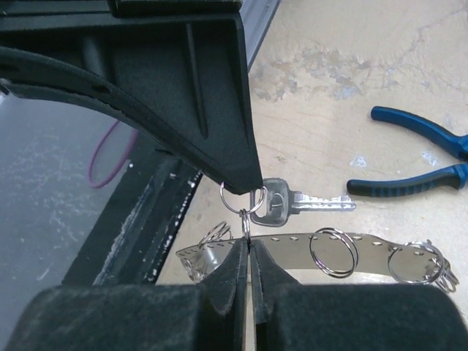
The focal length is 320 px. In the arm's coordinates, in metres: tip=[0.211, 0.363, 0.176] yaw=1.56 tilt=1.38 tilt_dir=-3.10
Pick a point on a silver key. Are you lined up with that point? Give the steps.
Silver key: pixel (287, 201)
Where the gripper would land if it went straight down: (297, 302)
Gap right in the picture ≈ 0.018 m (measured parallel to the ground, though from here the point appears left of the landing spot)
Gap up in the picture ≈ 0.022 m
Picture right, in the arm's axes = (cos(yaw), sin(yaw)) = (cos(1.56), sin(1.56)) = (0.011, 1.000)
Picture up, in the arm's axes = (-sin(yaw), cos(yaw)) = (-1.000, 0.011)
Move = gap right × picture right + gap up × picture up = 0.018 × (0.011, 1.000) + 0.022 × (-1.000, 0.011) = (-0.022, 0.018) m
New position = tip + move = (0.211, 0.363) + (-0.022, 0.018) = (0.189, 0.381) m
Length of the move = √((-0.022)² + 0.018²) = 0.028 m
Lined up (within 0.02 m)? 0.028 ≥ 0.02, so no
